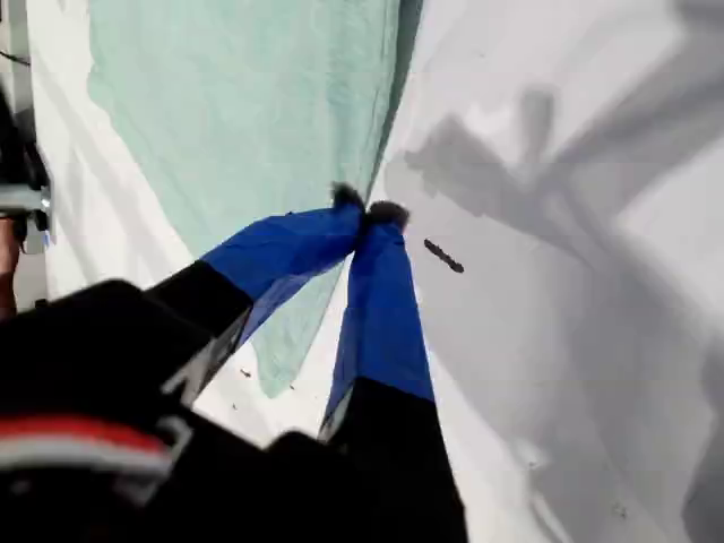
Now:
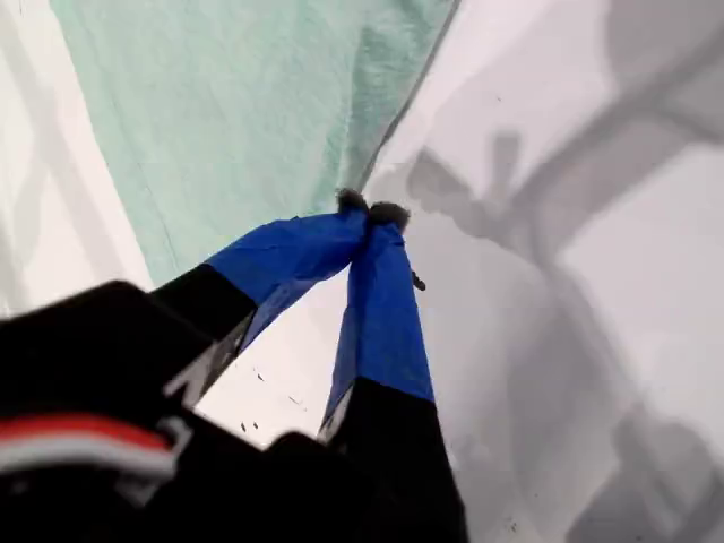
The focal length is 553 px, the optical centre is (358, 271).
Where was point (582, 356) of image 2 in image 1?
[640, 299]
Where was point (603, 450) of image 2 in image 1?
[695, 401]
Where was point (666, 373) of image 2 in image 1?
out of view
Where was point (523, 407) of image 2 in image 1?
[594, 374]
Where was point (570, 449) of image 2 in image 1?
[658, 410]
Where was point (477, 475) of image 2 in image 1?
[569, 465]
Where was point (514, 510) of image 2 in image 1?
[618, 498]
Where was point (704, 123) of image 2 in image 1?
out of view
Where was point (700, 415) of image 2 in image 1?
out of view
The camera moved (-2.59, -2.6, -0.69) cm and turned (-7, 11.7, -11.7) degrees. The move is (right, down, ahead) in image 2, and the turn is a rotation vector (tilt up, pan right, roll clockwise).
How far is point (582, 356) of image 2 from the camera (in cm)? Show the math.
In image 1: (640, 299)
Lens distortion: small
Without the rotation = (640, 299) rotated by (7, -11.7, 11.7) degrees = (505, 273)
Disparity in y = 273 - 356 = -83 px
Pixels from centre = 273 - 271 = 2 px
Depth = (focal length * move down - pixels from centre * move ahead) / disparity = (553 * (-2.6) - 2 * (-0.69)) / (-83) = (-1437.8 - (-1.38)) / (-83) = -1436.42 / (-83) = 17.3 cm
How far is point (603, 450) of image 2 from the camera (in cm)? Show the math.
In image 1: (695, 401)
Lens distortion: small
Without the rotation = (695, 401) rotated by (7, -11.7, 11.7) degrees = (528, 371)
Disparity in y = 371 - 450 = -79 px
Pixels from centre = 371 - 271 = 100 px
Depth = (focal length * move down - pixels from centre * move ahead) / disparity = (553 * (-2.6) - 100 * (-0.69)) / (-79) = (-1437.8 - (-69)) / (-79) = -1368.8 / (-79) = 17.3 cm
